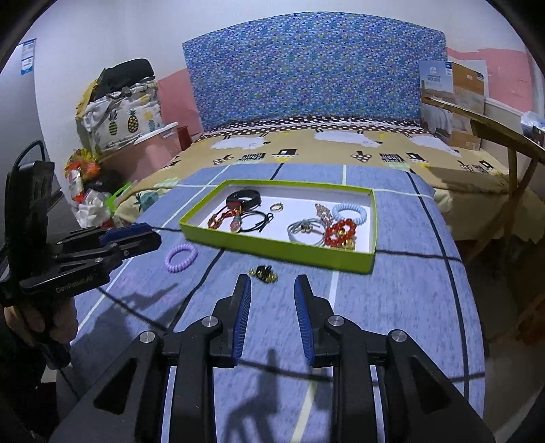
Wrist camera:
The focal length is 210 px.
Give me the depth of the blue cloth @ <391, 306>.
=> 7.2 inches.
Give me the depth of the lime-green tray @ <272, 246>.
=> 9.9 inches.
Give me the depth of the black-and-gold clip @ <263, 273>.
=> 9.3 inches.
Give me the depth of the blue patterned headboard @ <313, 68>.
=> 42.5 inches.
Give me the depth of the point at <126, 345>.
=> 6.8 inches.
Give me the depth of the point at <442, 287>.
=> 7.1 inches.
